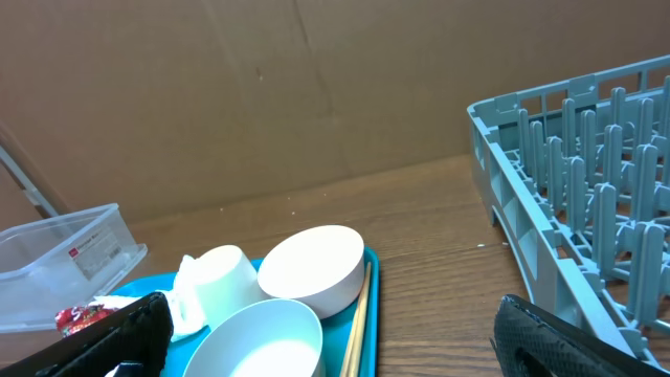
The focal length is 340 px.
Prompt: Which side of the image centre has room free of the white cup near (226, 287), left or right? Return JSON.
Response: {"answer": "right"}

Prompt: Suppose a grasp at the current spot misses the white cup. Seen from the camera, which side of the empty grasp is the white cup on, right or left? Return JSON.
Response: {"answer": "left"}

